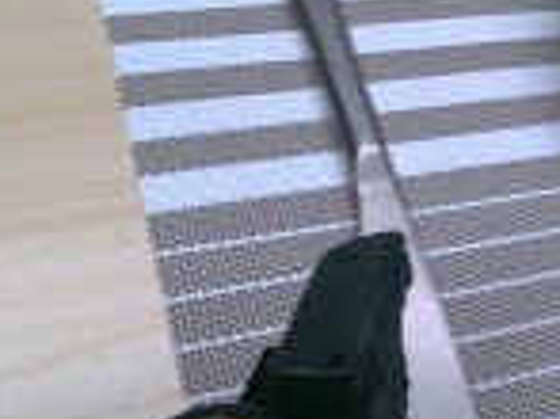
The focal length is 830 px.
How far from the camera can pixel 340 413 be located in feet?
0.248

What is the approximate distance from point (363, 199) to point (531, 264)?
0.155 feet

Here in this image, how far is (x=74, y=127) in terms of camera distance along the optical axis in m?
0.230

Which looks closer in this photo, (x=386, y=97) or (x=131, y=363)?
(x=131, y=363)

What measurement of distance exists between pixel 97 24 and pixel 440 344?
0.132 m

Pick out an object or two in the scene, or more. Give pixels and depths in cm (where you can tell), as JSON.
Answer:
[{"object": "striped woven placemat", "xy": [230, 131], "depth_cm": 23.1}, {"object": "silver metal knife", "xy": [394, 215]}]

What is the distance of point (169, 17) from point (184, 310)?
9.4cm

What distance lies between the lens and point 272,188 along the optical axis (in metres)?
0.221

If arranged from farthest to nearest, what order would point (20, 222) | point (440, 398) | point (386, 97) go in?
point (386, 97) → point (20, 222) → point (440, 398)

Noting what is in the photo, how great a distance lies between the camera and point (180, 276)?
0.207m

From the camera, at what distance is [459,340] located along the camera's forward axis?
19.8cm

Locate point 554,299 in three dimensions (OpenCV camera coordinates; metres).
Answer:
(0.071, 0.023, 0.205)

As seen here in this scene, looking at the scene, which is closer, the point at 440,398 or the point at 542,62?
the point at 440,398

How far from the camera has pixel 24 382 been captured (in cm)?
19.2

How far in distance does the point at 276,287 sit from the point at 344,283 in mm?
112

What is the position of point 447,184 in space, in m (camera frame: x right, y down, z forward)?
(0.046, -0.007, 0.224)

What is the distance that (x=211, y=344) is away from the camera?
0.646ft

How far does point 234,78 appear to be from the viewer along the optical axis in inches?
9.51
